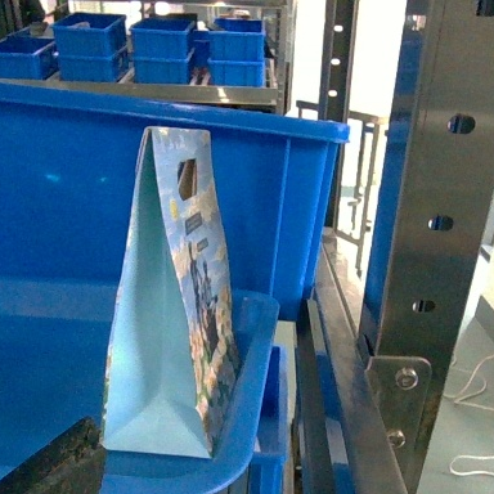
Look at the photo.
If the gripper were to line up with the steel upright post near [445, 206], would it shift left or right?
Looks like right.
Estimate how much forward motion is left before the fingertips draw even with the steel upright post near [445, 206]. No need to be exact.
Roughly 18cm.
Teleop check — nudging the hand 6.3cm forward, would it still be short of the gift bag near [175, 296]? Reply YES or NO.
YES
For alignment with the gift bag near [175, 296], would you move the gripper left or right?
I'm going with left.
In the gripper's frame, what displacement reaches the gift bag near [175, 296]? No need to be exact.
It's 5cm left, 4cm down and 13cm forward in the gripper's frame.
